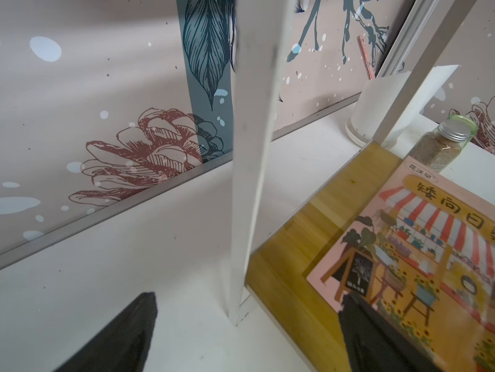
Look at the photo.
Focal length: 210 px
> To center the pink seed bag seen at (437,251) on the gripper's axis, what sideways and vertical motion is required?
Right 5.3 inches; down 0.8 inches.
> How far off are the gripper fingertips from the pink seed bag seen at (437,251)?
5.7 inches.
